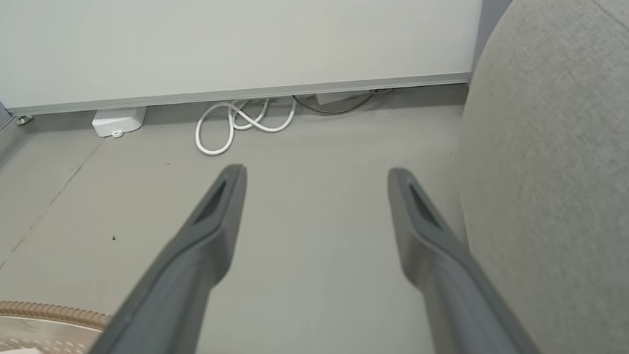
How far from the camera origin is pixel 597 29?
0.593 feet

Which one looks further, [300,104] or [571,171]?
[300,104]

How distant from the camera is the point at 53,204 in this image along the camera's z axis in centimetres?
63.3

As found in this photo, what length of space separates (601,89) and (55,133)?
0.955 m

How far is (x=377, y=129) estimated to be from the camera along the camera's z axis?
0.661 metres

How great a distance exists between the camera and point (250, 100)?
2.541 feet

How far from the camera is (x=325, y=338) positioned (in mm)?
420

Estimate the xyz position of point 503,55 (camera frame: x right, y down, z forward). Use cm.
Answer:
(14.4, -9.3, 26.6)

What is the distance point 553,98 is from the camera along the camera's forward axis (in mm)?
195

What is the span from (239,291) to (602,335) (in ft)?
1.327

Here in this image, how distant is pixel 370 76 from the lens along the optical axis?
63.0 centimetres

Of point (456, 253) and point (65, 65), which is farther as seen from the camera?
point (65, 65)

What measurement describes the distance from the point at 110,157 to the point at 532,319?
0.738 m

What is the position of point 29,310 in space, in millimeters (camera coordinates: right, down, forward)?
(-246, 115, 309)

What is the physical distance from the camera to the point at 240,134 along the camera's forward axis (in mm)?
702

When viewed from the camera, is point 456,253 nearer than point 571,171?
Yes

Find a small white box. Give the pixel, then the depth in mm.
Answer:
(119, 121), 745 mm

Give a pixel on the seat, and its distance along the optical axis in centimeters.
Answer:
(624, 190), 13.9 centimeters

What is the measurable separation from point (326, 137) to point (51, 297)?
0.485 m

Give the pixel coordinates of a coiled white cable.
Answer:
(241, 121)
